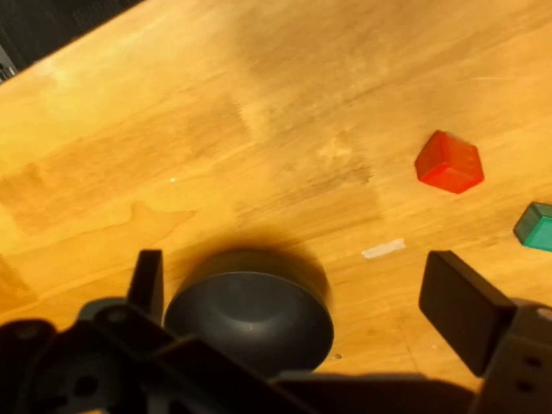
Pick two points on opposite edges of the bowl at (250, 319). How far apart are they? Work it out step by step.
True size ≈ 15.9 cm
Edge pixels: (190, 274), (332, 341)
Size in pixels = sqrt((332 - 190)^2 + (341 - 274)^2) = 157 px
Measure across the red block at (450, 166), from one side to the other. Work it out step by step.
True size ≈ 4.5 cm
Edge pixels: (441, 189), (462, 139)
Size in pixels = sqrt((462 - 441)^2 + (189 - 139)^2) = 54 px
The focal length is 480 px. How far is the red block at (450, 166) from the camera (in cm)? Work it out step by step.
Distance = focal length * true size / size in pixels = 480 * 4.5 / 54 = 40.0 cm
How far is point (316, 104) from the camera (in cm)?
40.6
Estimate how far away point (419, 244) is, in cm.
47.9
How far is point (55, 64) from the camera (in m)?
0.411
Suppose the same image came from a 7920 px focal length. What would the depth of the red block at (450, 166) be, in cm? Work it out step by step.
Distance = focal length * true size / size in pixels = 7920 * 4.5 / 54 = 660.0 cm
